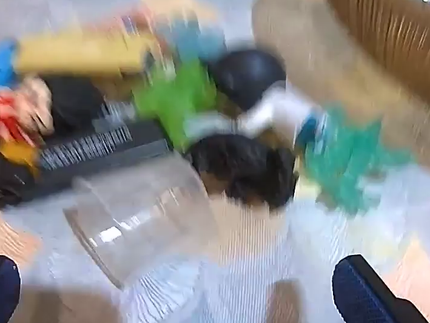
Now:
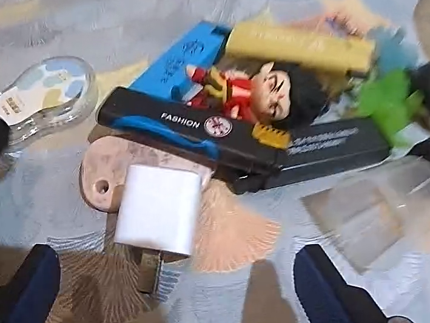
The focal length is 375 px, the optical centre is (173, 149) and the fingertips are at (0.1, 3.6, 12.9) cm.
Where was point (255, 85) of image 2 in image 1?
[17, 101]
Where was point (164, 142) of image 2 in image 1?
out of view
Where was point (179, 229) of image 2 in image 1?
out of view
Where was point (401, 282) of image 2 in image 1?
[172, 295]
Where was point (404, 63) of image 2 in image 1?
[197, 53]
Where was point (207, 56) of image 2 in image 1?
[2, 75]
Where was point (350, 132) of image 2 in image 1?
[122, 137]
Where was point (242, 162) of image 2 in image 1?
out of view
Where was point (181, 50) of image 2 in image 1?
out of view
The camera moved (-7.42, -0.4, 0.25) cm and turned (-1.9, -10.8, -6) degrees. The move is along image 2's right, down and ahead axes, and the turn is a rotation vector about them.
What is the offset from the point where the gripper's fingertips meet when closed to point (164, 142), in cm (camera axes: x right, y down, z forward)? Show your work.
In image 1: out of view, so can't triangulate
Estimated depth ≈ 15.4 cm
Right of the camera = (x - centre x) × depth / focal length = (164 - 173) × 15.4 / 375 = -0.4 cm
Down from the camera = (y - centre y) × depth / focal length = (142 - 149) × 15.4 / 375 = -0.3 cm
Offset = (right, down, depth) - fingertips = (-0.4, -0.3, 15.4) - (0.1, 3.6, 12.9) = (-0.5, -3.9, 2.5) cm
Between the fingers? no
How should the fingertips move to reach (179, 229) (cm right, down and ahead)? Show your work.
In image 1: out of view, so can't triangulate
Estimated depth ≈ 12.1 cm
Right of the camera = (x - centre x) × depth / focal length = (179 - 173) × 12.1 / 375 = 0.2 cm
Down from the camera = (y - centre y) × depth / focal length = (229 - 149) × 12.1 / 375 = 2.6 cm
Offset = (right, down, depth) - fingertips = (0.2, 2.6, 12.1) - (0.1, 3.6, 12.9) = (0.1, -1.0, -0.8) cm
Between the fingers? maybe
